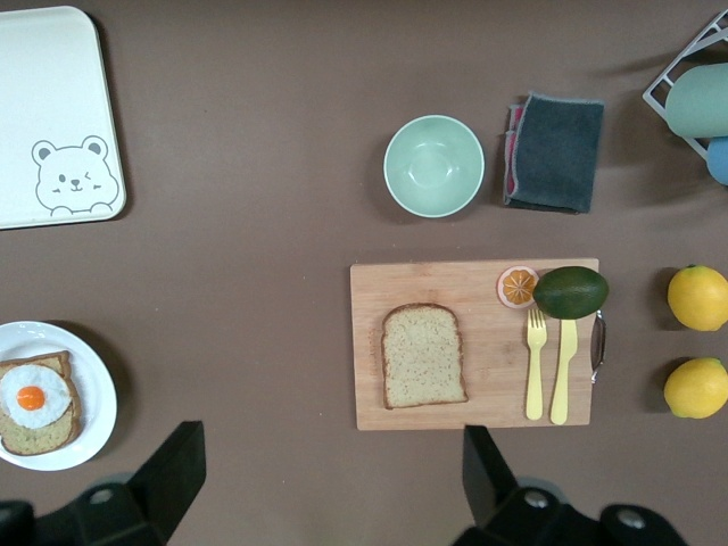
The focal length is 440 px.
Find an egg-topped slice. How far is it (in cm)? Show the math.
Position in the image: (34, 393)
Edges: (9, 370), (57, 419)
Apparent size = √((57 − 9)² + (419 − 370)²) = 69 px
Real size ≈ 9.3 cm
Depth = focal length × real size ÷ apparent size = 440 × 9.3 ÷ 69 = 59.3 cm
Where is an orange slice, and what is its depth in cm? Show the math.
Position in the image: (516, 281)
Edges: (511, 307), (521, 266)
Apparent size = √((521 − 511)² + (307 − 266)²) = 42 px
Real size ≈ 5.7 cm
Depth = focal length × real size ÷ apparent size = 440 × 5.7 ÷ 42 = 59.7 cm
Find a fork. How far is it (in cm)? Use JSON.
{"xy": [537, 336], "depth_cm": 58.5}
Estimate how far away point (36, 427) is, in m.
0.612
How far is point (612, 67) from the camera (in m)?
0.548
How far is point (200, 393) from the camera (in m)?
0.637
